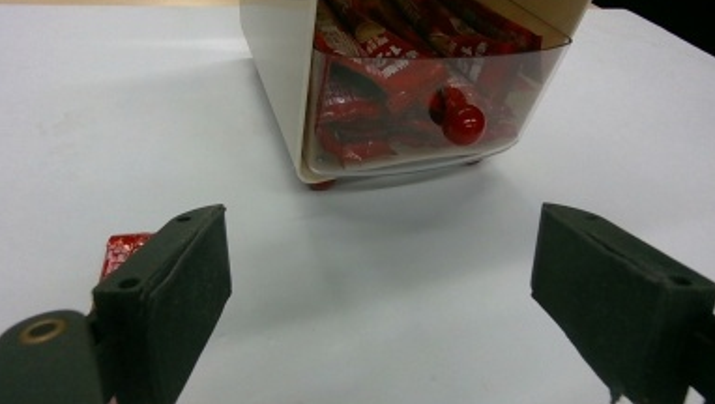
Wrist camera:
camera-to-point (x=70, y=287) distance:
6.1 inches.
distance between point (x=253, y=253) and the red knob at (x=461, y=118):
4.1 inches.
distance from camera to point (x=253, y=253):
7.0 inches.
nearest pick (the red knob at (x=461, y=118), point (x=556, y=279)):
Point (x=556, y=279).
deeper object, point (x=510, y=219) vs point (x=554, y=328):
Point (x=510, y=219).
